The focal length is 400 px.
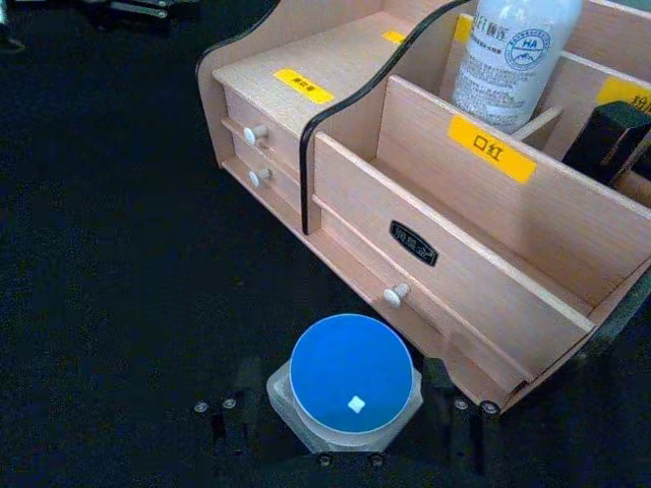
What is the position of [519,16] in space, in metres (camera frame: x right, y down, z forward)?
(0.085, -0.098, 0.171)

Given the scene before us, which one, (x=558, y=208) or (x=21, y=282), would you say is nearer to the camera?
(x=558, y=208)

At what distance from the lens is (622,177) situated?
185mm

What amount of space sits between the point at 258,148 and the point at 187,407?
171 millimetres

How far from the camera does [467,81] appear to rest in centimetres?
20.6

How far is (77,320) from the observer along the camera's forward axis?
24.6cm

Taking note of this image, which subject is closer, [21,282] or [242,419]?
[242,419]

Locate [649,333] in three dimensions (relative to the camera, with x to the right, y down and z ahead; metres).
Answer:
(0.201, 0.055, 0.244)

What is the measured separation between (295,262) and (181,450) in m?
0.129

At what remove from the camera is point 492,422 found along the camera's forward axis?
0.127 m

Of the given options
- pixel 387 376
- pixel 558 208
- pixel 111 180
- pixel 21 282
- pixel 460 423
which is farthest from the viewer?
pixel 111 180

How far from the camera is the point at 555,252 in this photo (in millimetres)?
205

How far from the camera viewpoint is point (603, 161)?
0.188 meters

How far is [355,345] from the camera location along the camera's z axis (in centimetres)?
17.9

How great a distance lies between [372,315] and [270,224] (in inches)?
4.06

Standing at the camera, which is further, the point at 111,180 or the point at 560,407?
the point at 111,180

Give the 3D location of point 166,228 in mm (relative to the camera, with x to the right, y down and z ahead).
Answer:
(-115, -12, 293)

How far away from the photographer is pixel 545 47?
17.7 cm

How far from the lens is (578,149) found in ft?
0.645

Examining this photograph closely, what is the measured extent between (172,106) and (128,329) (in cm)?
24.4

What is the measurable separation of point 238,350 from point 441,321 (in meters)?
0.118

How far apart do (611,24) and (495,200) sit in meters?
0.127

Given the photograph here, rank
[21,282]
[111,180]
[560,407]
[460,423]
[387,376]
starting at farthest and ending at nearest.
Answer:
[111,180] → [21,282] → [560,407] → [387,376] → [460,423]
